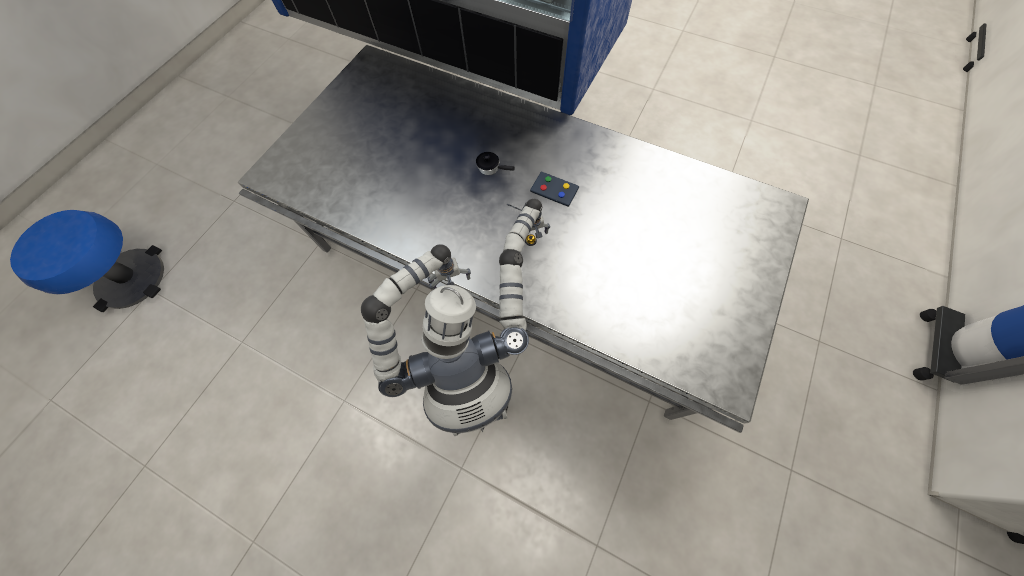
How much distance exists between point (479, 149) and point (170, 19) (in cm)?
328.6

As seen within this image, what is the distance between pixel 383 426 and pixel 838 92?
166.84 inches

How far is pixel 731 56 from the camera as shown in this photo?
3400 mm

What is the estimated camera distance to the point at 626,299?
5.636ft

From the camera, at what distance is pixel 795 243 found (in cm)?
180.4

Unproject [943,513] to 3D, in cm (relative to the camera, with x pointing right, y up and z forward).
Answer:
(222.6, -116.3, 204.4)

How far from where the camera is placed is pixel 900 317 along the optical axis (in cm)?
245.8

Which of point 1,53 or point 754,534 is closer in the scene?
point 754,534

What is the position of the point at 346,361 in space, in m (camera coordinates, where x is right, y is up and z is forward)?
(-1.017, -0.452, 2.435)

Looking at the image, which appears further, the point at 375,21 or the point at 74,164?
the point at 74,164

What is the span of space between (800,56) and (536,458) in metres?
3.915

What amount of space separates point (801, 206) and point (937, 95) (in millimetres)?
2663

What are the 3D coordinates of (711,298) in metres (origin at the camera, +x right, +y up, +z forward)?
(0.861, -0.045, 1.710)

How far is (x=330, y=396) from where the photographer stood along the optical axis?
92.69 inches

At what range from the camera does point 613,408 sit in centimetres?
228.8

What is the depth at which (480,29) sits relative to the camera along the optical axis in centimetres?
194.1

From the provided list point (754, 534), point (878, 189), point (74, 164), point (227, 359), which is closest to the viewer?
point (754, 534)

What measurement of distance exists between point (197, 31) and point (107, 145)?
1251mm

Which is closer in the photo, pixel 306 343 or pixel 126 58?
pixel 306 343

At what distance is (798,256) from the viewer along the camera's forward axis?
2639mm

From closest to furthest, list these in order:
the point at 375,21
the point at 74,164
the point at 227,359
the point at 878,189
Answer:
the point at 375,21, the point at 227,359, the point at 878,189, the point at 74,164

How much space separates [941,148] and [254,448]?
5114mm

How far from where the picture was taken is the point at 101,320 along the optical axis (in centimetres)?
258.2
